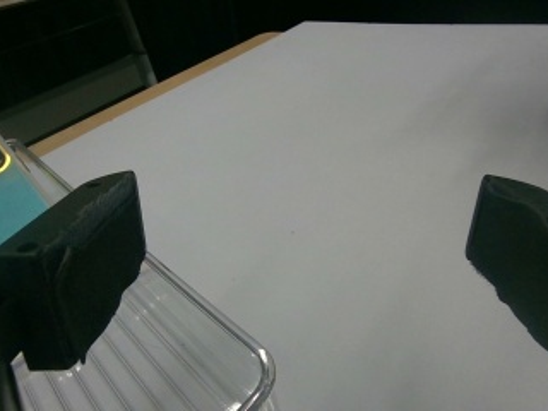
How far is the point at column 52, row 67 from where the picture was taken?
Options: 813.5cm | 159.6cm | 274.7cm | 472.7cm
159.6cm
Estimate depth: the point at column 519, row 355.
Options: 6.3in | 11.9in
6.3in
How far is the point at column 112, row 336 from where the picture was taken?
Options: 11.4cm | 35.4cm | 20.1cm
20.1cm
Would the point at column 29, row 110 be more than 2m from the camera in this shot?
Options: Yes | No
No
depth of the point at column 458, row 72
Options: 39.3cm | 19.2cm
39.3cm
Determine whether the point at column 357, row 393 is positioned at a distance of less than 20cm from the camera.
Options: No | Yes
Yes
